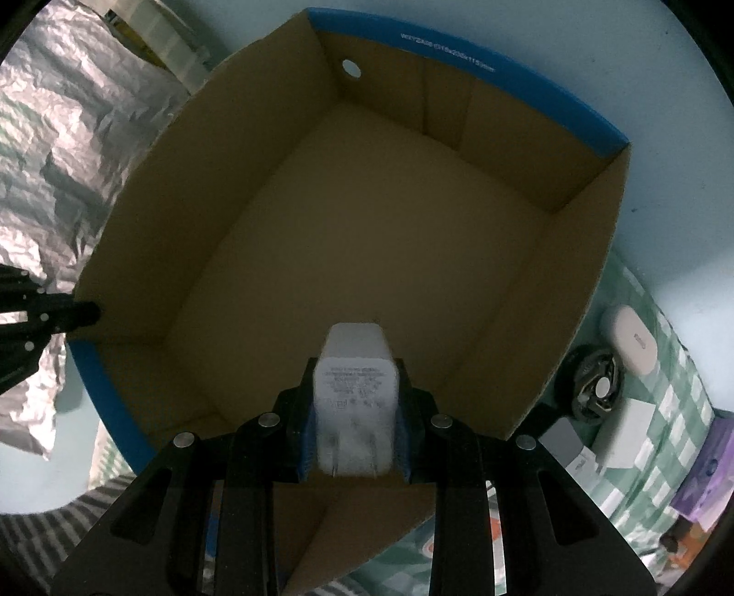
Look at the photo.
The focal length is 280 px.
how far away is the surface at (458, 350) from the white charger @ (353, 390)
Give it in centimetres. ~12.3cm
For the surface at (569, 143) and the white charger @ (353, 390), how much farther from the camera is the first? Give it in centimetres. ~2.8cm
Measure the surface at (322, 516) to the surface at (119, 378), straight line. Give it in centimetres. ~18.6cm
